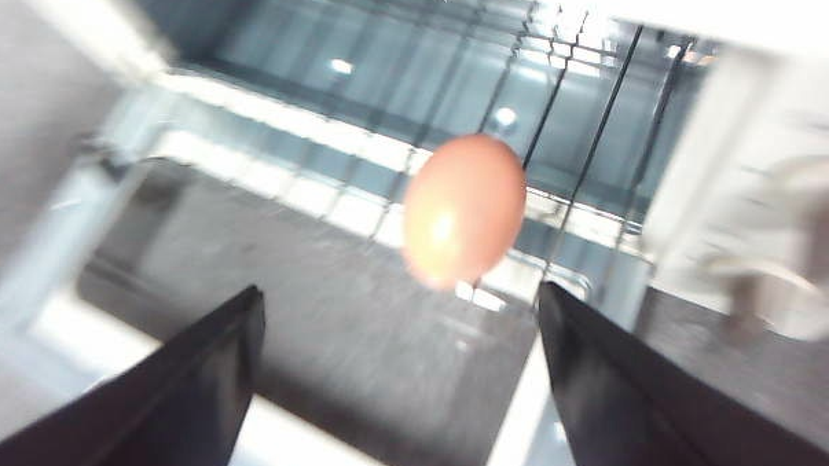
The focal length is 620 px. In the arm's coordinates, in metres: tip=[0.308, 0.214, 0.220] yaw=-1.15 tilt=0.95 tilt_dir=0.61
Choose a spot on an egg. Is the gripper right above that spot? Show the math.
Egg: at (466, 194)
Spot straight below the gripper: (503, 439)
Offset right in the image ≈ 0.002 m
Offset up in the image ≈ 0.073 m
Image right, in the arm's axes = (cos(yaw), sin(yaw)) = (cos(-1.15), sin(-1.15)) = (0.408, -0.913)
Image up, in the arm's axes = (-sin(yaw), cos(yaw)) = (0.913, 0.408)
Move = offset right × image right + offset up × image up = 0.002 × (0.408, -0.913) + 0.073 × (0.913, 0.408) = (0.067, 0.028) m
New position = tip + move = (0.308, 0.214) + (0.067, 0.028) = (0.375, 0.242) m
Distance to move = √(0.067² + 0.028²) = 0.073 m
Lined up (within 0.02 m)? 0.073 ≥ 0.02, so no
